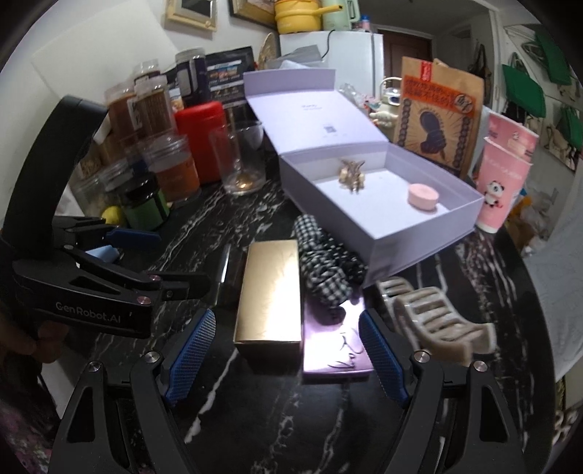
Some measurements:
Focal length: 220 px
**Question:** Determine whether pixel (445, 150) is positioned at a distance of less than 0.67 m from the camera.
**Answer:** Yes.

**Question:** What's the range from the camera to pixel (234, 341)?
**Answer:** 0.136 m.

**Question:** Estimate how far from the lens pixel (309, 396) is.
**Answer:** 0.137 m.

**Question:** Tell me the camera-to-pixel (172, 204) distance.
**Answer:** 0.340 m.

